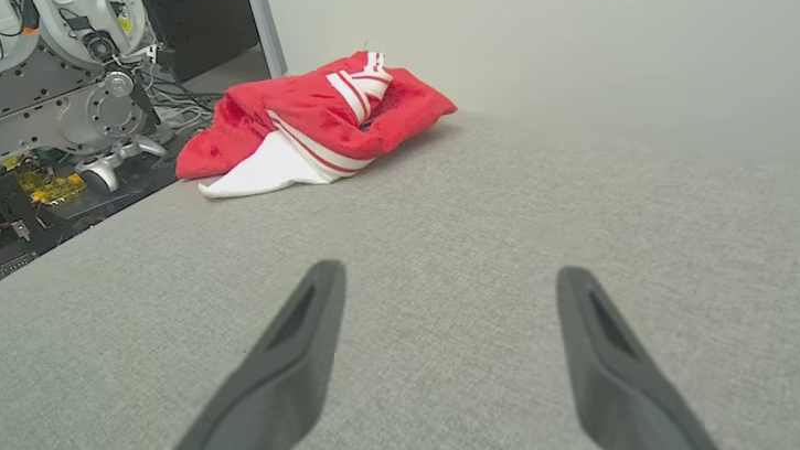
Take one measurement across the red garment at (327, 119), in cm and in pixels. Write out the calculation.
Actual size: about 23.3 cm
Edges: (176, 162), (435, 90)
Size in pixels = sqrt((435 - 176)^2 + (162 - 90)^2) = 269 px
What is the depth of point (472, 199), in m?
0.344
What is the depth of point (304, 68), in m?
1.065
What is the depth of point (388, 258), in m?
0.300
